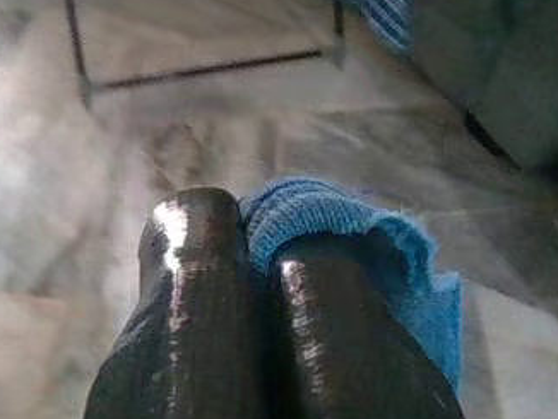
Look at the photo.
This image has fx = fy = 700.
> what is distance between the spot at pixel <17, 267> and the spot at pixel <125, 153>
I need it in centimetres. Number only.
30.1
> Which sits closer to the camera, the spot at pixel <17, 267> or the spot at pixel <76, 173>, in this frame?
spot at pixel <17, 267>
> Which is farther out, the spot at pixel <240, 212> or the spot at pixel <125, 153>?
spot at pixel <125, 153>
> The spot at pixel <50, 123> and the spot at pixel <112, 231>: distance in centimetres? Number only.
31.2
> How far is the spot at pixel <240, 212> from the spot at pixel <76, 173> in centimetres? Number only.
113.5
> Along the viewing direction, how far away is the spot at pixel <50, 123> in centimetres? Number only.
125.9
